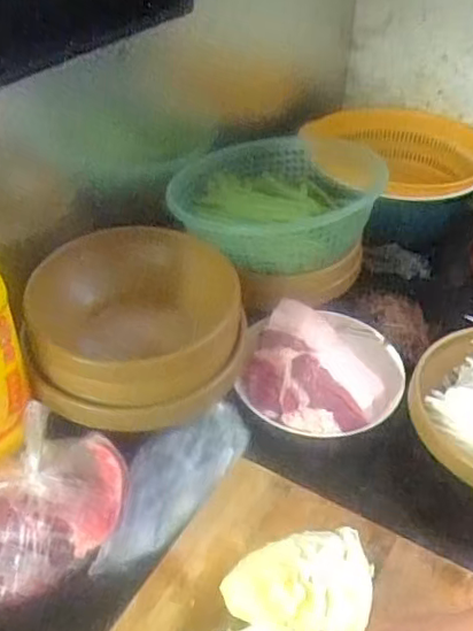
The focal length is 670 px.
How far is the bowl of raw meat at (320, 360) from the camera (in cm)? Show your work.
Edge pixels: (250, 355), (402, 397)
Physical size ≈ 17.9 cm
Size in the image = √((402 - 250)² + (397 - 355)²) = 158 px
Depth = focal length × physical size / size in the image = 670 × 17.9 / 158 = 75.9 cm
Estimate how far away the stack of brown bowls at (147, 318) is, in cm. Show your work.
Edge pixels: (21, 330), (246, 329)
Physical size ≈ 24.9 cm
Size in the image = √((246 - 21)² + (330 - 329)²) = 225 px
Depth = focal length × physical size / size in the image = 670 × 24.9 / 225 = 74.1 cm
